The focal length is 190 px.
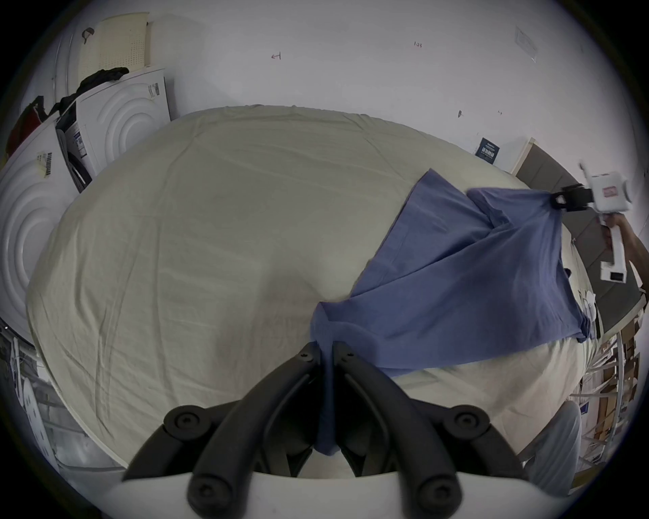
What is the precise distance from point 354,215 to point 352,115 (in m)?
0.688

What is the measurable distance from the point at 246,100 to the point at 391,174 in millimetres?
958

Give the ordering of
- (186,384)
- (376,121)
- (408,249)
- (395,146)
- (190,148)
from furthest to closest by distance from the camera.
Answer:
(376,121) > (395,146) > (190,148) > (408,249) > (186,384)

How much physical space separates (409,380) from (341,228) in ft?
0.563

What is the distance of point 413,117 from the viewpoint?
0.762 metres

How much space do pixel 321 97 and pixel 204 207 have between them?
35.84 inches

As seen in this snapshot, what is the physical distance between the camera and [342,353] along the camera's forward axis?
92mm

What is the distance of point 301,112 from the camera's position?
0.573 metres

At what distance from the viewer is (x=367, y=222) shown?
22.7cm

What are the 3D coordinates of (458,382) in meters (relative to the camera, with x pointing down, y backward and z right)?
(0.120, -0.133, 0.131)

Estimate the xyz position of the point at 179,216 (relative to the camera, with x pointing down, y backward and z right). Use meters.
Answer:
(-0.057, -0.200, -0.189)

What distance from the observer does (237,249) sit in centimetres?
18.3

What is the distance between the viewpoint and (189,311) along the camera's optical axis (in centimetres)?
14.0

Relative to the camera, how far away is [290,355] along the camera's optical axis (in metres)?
0.135

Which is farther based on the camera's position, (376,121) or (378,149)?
(376,121)

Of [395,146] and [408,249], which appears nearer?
[408,249]

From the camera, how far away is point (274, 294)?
0.530ft

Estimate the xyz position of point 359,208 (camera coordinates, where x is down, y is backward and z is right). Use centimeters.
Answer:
(-6.6, -24.0, 4.5)

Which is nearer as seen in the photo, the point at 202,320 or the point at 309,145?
the point at 202,320

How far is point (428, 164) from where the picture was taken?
15.72 inches

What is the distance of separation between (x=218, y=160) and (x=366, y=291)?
1.092 feet

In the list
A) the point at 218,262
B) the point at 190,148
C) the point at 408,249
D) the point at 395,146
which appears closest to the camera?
the point at 218,262

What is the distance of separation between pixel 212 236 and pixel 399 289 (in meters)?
0.203
